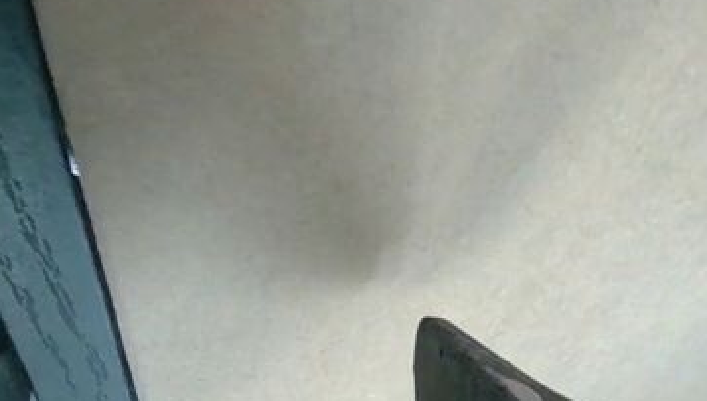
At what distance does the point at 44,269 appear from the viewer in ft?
0.405

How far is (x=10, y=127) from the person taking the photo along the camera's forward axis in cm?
10.2

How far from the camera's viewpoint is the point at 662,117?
0.163 meters

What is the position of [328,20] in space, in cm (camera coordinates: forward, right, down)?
(11.3, -0.4, -2.3)

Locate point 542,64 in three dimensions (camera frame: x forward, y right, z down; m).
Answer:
(0.138, 0.028, -0.021)

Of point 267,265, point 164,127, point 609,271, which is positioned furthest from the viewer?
point 609,271

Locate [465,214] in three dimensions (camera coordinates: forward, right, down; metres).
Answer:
(0.161, 0.020, 0.003)

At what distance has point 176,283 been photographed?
5.53 inches

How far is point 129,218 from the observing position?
12.4 centimetres

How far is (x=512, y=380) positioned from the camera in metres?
0.112

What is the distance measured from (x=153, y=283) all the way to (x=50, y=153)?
36 millimetres

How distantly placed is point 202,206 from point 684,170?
0.335ft

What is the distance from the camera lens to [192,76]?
0.361ft

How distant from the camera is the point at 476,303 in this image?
7.45 inches

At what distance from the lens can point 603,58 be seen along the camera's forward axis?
144mm

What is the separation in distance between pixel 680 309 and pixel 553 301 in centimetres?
5.2

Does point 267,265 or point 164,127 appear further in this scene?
point 267,265

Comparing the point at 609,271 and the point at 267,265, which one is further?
the point at 609,271

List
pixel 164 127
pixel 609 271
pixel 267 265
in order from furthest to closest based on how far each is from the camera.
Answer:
pixel 609 271
pixel 267 265
pixel 164 127

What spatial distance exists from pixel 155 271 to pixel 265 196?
2.2 cm

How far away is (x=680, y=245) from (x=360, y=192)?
9.7cm
